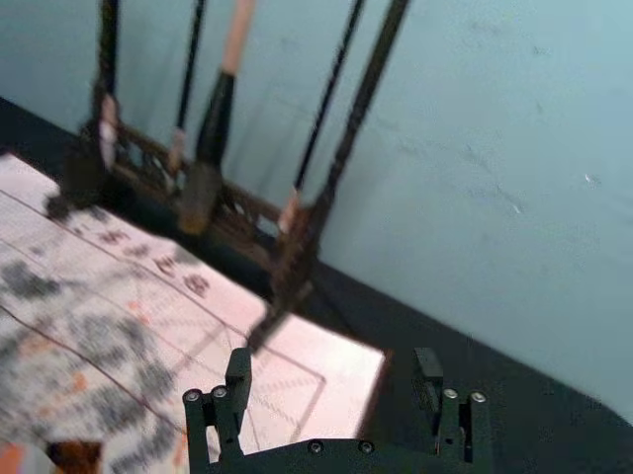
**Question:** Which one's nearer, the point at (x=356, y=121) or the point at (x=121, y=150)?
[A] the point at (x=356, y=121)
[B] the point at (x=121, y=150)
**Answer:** [A]

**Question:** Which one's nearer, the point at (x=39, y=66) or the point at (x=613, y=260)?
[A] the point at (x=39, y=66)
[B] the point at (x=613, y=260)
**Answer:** [B]

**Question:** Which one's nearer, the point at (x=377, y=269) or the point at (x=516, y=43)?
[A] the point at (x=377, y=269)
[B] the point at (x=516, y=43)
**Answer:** [B]

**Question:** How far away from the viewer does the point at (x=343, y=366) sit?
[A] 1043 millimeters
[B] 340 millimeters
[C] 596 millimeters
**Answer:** [B]

